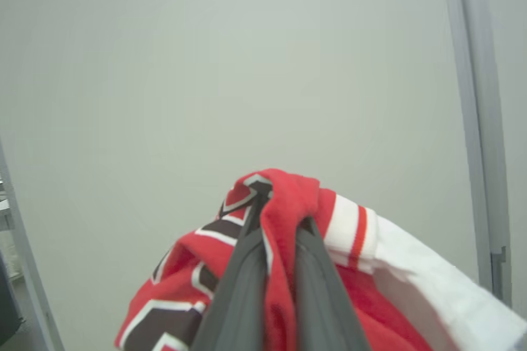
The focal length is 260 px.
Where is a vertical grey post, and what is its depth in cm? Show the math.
Position in the image: (496, 256)
Edge pixels: (467, 151), (504, 147)
Apparent size = √((504 − 467)² + (151 − 147)²) = 37 px
Actual size ≈ 7.1 cm
Depth = focal length × actual size ÷ apparent size = 260 × 7.1 ÷ 37 = 49.9 cm
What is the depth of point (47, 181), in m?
0.554
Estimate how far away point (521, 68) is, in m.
0.460
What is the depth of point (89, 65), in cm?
51.8
